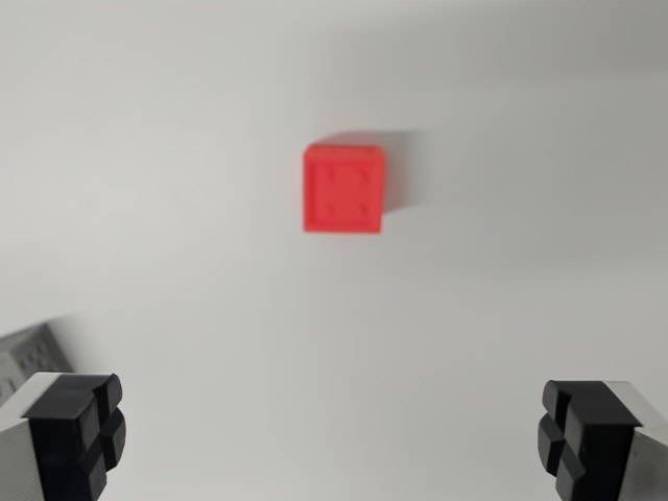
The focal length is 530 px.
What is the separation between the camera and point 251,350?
443 millimetres

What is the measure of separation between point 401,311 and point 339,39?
0.213 m

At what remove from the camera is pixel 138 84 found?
1.259 feet

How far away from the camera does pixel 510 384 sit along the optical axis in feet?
1.477

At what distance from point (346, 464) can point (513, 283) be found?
0.219 meters

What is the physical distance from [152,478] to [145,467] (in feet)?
0.044

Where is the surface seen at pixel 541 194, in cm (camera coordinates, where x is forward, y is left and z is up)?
(40.4, -15.1, 4.4)

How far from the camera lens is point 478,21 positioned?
1.214 feet

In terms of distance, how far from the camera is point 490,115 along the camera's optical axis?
388mm

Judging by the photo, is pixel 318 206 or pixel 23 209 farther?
pixel 23 209

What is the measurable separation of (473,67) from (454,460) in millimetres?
331

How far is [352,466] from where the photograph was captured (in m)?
0.475

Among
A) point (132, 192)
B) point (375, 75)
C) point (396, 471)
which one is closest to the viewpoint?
point (375, 75)

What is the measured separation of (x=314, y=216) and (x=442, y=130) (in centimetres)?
11.8

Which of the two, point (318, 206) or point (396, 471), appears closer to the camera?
point (318, 206)

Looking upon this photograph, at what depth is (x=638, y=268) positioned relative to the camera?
420 mm

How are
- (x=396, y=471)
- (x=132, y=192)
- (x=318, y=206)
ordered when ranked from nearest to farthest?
(x=318, y=206), (x=132, y=192), (x=396, y=471)

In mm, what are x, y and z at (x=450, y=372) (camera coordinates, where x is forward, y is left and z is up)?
(447, -91, -101)

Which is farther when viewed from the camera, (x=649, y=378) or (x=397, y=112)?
(x=649, y=378)

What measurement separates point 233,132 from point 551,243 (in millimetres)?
259

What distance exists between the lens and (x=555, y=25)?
1.215ft

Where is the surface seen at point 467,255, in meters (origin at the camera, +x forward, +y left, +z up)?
(0.418, -0.099, -0.002)

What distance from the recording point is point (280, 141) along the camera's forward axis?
39.5 cm
